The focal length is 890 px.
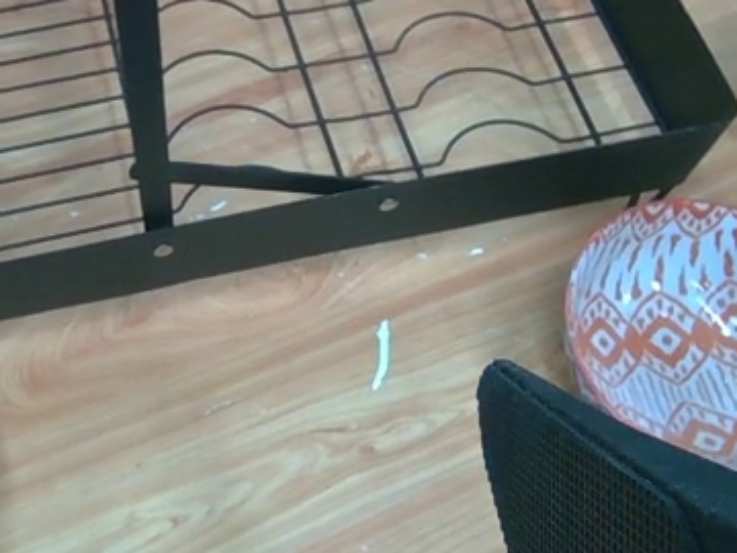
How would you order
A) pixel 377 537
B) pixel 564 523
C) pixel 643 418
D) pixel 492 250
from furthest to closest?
pixel 492 250 → pixel 643 418 → pixel 377 537 → pixel 564 523

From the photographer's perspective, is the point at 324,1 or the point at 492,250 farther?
the point at 324,1

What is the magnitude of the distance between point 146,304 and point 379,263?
112 millimetres

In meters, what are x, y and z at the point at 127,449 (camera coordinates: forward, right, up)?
(0.369, -0.103, -0.074)

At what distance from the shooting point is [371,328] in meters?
0.411

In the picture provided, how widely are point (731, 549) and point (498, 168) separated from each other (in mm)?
306

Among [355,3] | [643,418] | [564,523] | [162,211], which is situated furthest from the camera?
[355,3]

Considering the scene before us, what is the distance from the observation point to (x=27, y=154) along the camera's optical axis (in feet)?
1.393

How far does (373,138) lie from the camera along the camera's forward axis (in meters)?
0.459

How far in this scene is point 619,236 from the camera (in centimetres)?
40.2

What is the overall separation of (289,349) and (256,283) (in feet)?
0.118

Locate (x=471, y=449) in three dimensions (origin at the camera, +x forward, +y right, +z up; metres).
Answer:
(0.394, 0.043, -0.074)

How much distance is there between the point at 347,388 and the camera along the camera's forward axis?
39.7 centimetres

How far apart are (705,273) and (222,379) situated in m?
0.217

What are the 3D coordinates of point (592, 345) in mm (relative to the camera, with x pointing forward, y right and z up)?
(406, 95, -30)

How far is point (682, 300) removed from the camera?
42.3 cm

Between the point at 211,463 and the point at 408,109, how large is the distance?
20.9 centimetres

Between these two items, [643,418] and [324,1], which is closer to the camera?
[643,418]

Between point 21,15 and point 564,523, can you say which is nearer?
point 564,523

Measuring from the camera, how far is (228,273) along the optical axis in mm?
392

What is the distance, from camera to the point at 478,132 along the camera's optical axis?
468 mm

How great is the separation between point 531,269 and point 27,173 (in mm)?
250

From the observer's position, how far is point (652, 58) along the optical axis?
1.495ft
